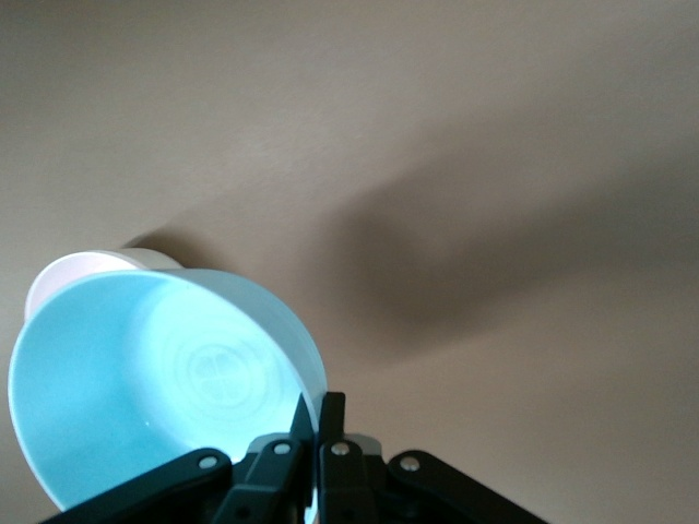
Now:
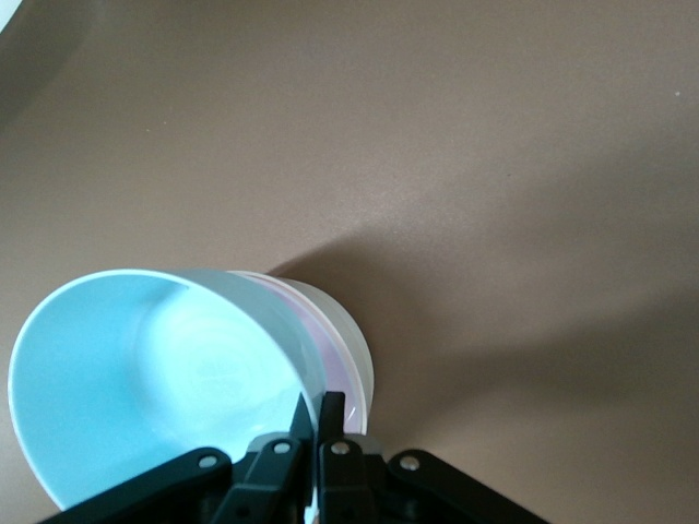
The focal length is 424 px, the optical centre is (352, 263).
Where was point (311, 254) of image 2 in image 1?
[154, 233]
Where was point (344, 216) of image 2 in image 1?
[173, 207]
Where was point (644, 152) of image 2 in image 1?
[342, 173]
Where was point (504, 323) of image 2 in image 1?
[277, 275]
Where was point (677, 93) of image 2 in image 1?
[356, 139]
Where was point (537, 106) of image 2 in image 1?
[283, 140]
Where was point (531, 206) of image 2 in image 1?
[285, 204]
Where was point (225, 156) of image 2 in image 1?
[81, 161]
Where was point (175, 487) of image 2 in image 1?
on the gripper
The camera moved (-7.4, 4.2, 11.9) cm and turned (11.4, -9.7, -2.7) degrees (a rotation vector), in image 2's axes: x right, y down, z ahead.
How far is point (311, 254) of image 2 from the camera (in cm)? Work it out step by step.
Same point in image 1: (154, 233)
Lens distortion: small
With the camera's turn undone = (154, 233) rotated by (-11.4, 9.7, 2.7) degrees = (235, 310)
Shift in x = 235 - 311 = -76 px
Pixels from centre = 235 - 352 = -117 px
Depth = (focal length * move right - pixels from centre * move ahead) / shift = (424 * (-7.4) - (-117) * 11.9) / (-76) = (-3137.6 - (-1392.3)) / (-76) = -1745.3 / (-76) = 23.0 cm
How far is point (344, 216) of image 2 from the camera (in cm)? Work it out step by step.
Same point in image 1: (173, 207)
Lens distortion: small
With the camera's turn undone = (173, 207) rotated by (-11.4, 9.7, 2.7) degrees = (255, 286)
Shift in x = 255 - 344 = -89 px
Pixels from centre = 255 - 352 = -97 px
Depth = (focal length * move right - pixels from centre * move ahead) / shift = (424 * (-7.4) - (-97) * 11.9) / (-89) = (-3137.6 - (-1154.3)) / (-89) = -1983.3 / (-89) = 22.3 cm
